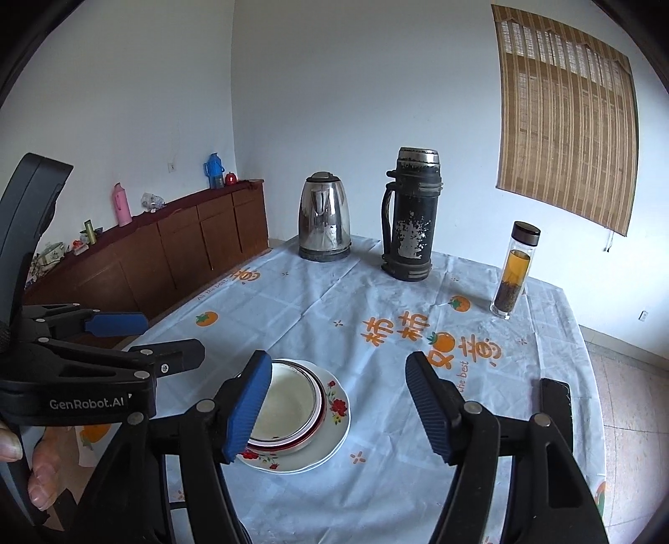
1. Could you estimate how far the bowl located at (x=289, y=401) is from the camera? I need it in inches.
12.3
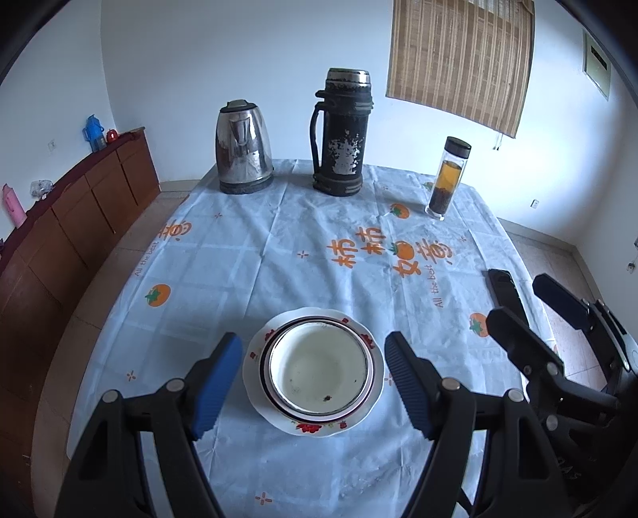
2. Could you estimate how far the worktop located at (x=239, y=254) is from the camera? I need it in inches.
18.5
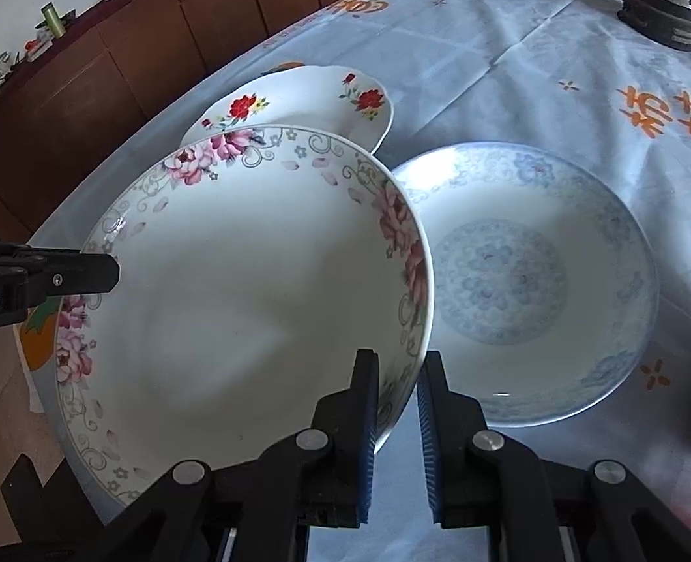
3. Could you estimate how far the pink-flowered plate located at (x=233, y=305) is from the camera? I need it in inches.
6.8
